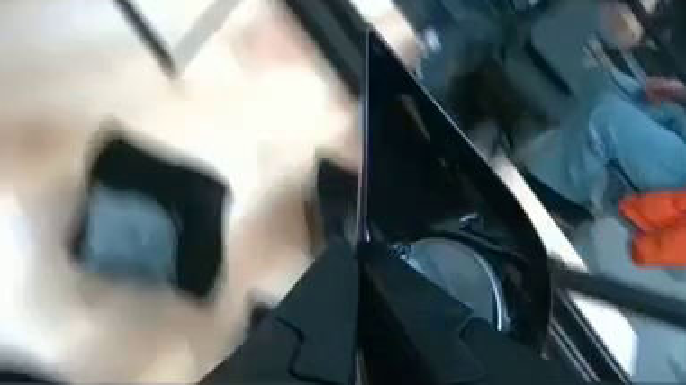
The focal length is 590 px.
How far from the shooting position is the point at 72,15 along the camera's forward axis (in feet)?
1.279

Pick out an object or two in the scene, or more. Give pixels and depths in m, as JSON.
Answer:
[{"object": "glossy black plate", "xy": [447, 231], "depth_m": 0.123}]

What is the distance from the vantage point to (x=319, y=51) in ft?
1.861

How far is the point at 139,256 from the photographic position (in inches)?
13.06

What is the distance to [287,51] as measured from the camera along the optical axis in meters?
0.532

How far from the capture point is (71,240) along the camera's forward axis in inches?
12.56

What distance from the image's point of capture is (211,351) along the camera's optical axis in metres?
0.349

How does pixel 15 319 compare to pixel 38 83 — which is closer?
pixel 15 319

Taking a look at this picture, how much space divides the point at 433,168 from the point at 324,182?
1.041 feet

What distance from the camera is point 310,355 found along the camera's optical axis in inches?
2.56

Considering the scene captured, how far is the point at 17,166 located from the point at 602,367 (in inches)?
22.28

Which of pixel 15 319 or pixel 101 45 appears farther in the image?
pixel 101 45

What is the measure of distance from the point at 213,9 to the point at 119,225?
0.790ft

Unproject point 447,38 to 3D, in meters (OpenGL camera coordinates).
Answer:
(0.096, 0.143, -0.542)

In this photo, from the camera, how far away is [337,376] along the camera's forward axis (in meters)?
0.061

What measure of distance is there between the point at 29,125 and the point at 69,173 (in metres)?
0.037

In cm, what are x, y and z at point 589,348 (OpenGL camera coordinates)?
(24.7, -15.6, -60.8)

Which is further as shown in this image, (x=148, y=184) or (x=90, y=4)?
(x=90, y=4)
